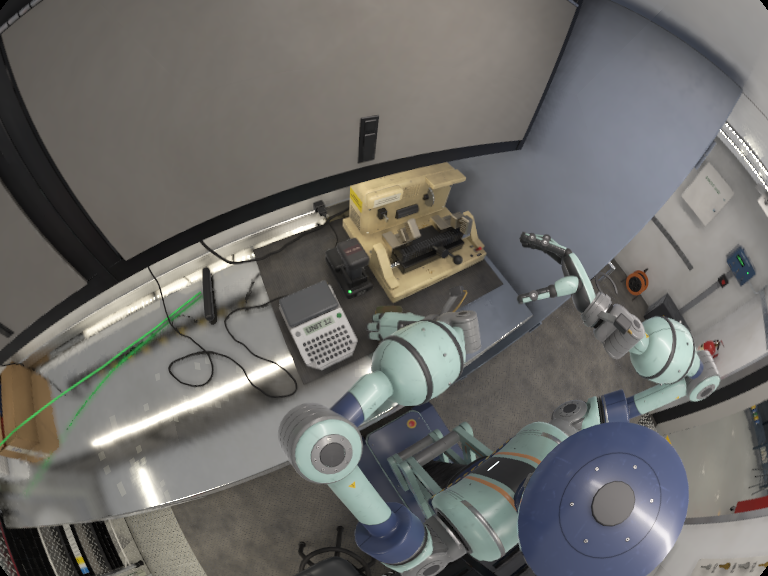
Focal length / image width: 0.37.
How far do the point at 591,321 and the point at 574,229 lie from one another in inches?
11.61

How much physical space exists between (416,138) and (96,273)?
522mm

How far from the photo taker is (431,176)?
2.350 feet

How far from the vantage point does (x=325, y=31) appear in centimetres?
20.4

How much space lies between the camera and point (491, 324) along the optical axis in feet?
2.438

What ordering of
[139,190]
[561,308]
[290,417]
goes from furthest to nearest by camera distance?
[561,308]
[290,417]
[139,190]

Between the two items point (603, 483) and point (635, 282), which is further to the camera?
point (635, 282)

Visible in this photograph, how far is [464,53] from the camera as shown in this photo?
29.4cm

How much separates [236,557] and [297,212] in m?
1.879

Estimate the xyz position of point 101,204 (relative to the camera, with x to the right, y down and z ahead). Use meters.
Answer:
(-0.320, -0.095, 0.200)

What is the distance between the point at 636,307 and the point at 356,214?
3129 mm

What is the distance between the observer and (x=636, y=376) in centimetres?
178.6

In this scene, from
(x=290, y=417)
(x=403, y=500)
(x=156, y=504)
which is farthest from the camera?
(x=403, y=500)

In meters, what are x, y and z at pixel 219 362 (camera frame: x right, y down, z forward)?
(-0.406, 0.184, 0.608)

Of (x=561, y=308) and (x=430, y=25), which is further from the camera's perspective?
(x=561, y=308)

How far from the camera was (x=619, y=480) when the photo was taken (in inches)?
8.87

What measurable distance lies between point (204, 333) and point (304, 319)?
290mm

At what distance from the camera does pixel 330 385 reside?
2.031 ft

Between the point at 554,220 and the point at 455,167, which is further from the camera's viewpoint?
the point at 455,167

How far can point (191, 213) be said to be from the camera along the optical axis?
297mm

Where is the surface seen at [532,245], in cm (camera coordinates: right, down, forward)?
(28.1, -8.0, 48.7)

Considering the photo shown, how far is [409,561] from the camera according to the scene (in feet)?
1.035

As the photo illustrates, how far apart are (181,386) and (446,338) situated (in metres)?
0.639
